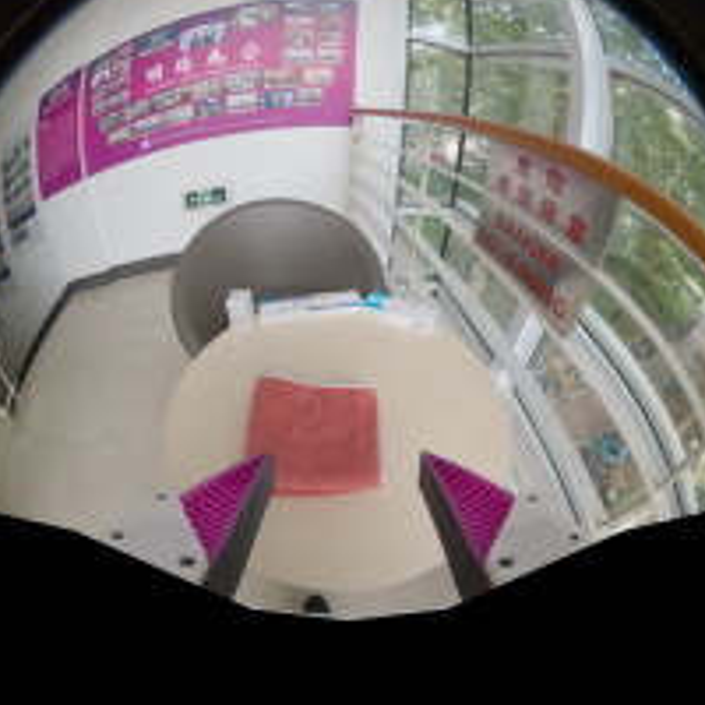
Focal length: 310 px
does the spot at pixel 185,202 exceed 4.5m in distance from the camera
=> No
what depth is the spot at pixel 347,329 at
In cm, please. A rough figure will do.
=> Around 64cm
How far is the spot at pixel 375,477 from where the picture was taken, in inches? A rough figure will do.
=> Around 15in
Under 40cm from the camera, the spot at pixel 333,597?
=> No
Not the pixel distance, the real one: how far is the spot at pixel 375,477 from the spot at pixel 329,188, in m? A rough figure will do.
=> Around 2.25m
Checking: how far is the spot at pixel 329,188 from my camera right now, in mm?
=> Around 2118mm
